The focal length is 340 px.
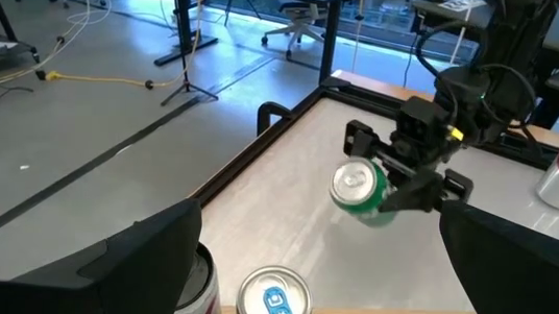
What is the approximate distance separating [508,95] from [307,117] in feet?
1.26

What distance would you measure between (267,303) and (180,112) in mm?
2191

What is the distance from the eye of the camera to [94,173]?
5.795 ft

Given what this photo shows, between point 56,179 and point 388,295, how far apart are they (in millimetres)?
1826

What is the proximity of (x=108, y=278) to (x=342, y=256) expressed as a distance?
43.9 cm

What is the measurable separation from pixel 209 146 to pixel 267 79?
0.95m

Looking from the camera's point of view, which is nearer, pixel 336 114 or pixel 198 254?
pixel 198 254

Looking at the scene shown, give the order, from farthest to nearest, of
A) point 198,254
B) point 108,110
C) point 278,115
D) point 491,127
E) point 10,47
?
point 10,47, point 108,110, point 278,115, point 491,127, point 198,254

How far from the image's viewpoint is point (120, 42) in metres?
3.13

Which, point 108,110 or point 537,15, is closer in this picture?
point 537,15

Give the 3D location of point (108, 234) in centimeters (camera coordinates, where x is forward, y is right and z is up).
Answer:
(146.7, -74.7, -33.8)

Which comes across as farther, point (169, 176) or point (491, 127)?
point (169, 176)

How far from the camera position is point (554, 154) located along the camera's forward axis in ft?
2.11

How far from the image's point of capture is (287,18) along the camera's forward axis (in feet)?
11.45

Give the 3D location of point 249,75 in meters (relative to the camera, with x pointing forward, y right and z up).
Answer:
(2.743, -0.243, 0.661)

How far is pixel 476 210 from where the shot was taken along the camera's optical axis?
0.09 m

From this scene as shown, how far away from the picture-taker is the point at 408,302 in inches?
16.58

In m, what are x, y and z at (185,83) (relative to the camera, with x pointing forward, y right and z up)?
(2.552, -0.716, 0.553)

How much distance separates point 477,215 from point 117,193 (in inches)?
70.91

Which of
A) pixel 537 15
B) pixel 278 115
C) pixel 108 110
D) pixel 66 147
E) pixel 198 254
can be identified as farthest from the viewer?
pixel 108 110

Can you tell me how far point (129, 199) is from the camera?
1.64 metres

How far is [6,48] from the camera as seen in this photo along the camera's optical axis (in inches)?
101.72

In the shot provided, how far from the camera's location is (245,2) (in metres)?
3.63
